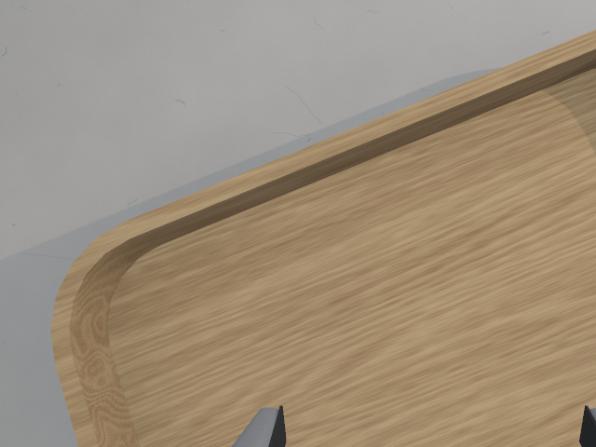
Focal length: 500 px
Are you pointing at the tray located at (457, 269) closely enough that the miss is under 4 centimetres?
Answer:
yes
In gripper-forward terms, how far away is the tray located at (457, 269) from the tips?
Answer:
6.2 centimetres
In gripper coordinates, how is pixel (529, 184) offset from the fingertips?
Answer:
right: 4.0 centimetres; up: 3.8 centimetres; forward: 7.6 centimetres
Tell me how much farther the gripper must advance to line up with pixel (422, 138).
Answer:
8.6 centimetres
